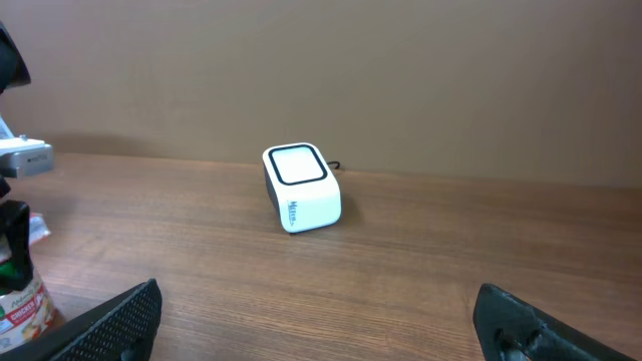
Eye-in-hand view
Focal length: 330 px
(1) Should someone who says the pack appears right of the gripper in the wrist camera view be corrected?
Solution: Yes.
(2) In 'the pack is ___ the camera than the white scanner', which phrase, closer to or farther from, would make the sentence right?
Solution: Closer to.
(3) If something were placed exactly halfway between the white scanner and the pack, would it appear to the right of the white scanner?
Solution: No.
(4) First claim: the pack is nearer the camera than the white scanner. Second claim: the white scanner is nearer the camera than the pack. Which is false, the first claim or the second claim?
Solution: The second claim.
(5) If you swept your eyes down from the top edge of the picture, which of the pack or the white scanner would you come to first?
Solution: The white scanner.
